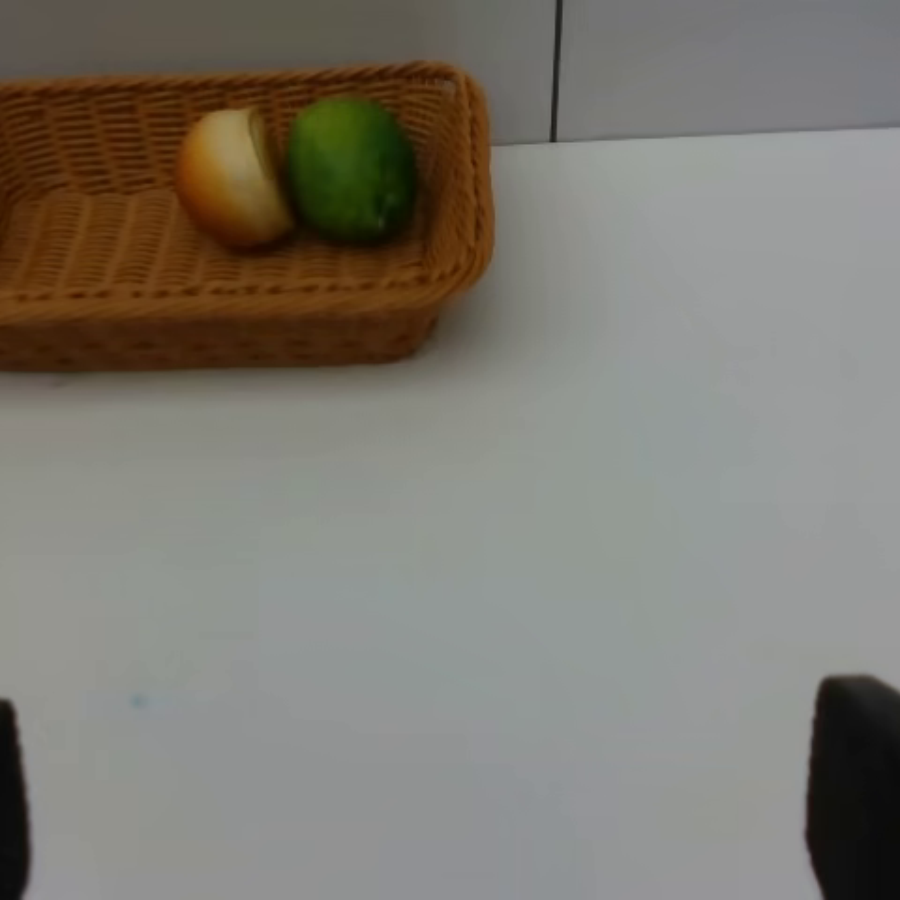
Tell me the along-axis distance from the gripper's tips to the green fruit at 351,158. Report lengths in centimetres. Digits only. 43.6
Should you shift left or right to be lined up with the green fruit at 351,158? left
